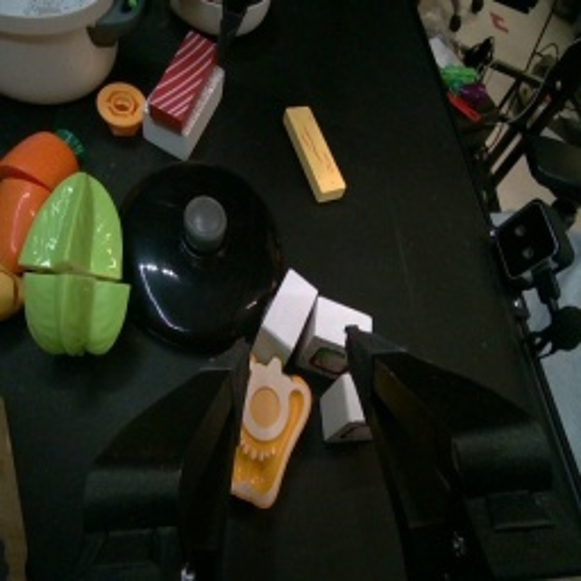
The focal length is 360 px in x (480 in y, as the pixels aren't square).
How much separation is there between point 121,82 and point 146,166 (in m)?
0.068

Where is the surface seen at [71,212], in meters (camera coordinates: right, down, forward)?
(-0.118, -0.032, 0.188)

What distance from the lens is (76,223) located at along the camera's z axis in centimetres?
18.7

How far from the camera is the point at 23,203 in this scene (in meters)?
0.201

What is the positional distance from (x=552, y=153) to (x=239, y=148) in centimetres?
55.8

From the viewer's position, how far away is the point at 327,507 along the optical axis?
22.3 cm

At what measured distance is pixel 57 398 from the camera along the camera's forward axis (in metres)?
0.202

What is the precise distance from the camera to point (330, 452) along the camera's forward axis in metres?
0.236

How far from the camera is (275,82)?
35.2 centimetres

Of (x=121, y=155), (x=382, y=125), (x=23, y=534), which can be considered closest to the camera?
(x=23, y=534)

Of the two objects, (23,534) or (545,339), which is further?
(545,339)

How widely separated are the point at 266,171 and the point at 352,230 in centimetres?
8.4

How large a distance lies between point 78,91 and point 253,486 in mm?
247

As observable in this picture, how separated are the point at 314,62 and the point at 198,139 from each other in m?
0.163

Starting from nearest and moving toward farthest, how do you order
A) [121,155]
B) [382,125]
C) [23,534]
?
[23,534], [121,155], [382,125]

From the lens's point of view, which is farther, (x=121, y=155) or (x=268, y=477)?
(x=121, y=155)

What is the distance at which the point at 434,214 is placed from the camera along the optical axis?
1.144ft

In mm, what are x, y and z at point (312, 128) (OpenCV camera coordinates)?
(18, -112, 323)

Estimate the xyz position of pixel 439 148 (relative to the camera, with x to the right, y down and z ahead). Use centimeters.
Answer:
(16.2, -12.0, 39.0)

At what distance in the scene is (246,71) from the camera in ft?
1.133

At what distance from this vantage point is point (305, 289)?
0.227 meters

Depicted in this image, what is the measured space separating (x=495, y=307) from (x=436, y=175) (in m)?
0.117

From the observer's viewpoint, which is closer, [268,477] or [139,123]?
[268,477]
